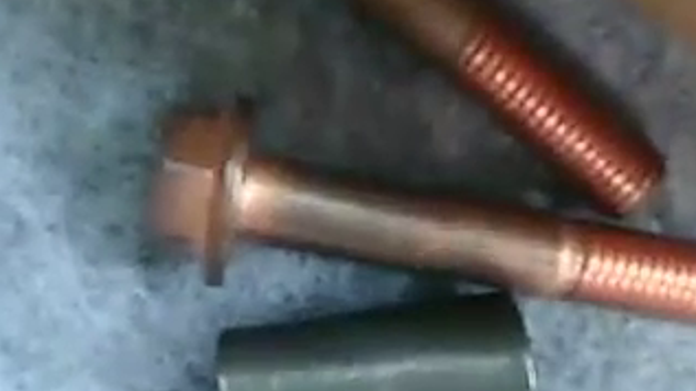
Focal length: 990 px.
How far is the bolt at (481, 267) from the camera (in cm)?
11.0
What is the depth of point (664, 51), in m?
0.111
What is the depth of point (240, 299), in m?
0.117
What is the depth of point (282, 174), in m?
0.103
